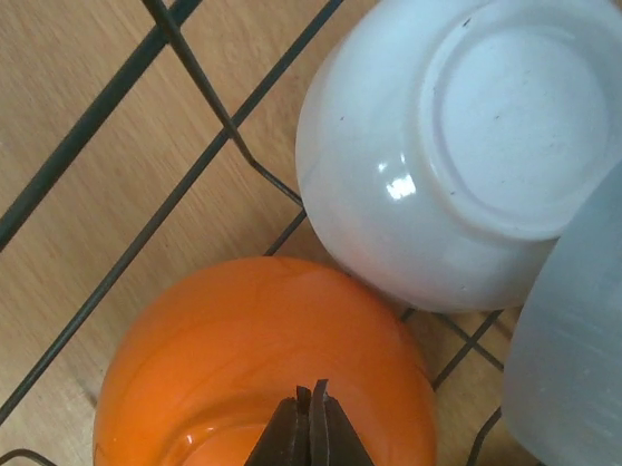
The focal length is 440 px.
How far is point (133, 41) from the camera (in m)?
0.179
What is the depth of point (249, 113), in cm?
18.0
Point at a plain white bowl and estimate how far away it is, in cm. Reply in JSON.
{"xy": [475, 145], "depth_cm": 10.8}
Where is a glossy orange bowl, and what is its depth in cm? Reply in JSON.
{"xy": [231, 368], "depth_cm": 11.0}
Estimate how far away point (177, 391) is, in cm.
10.9
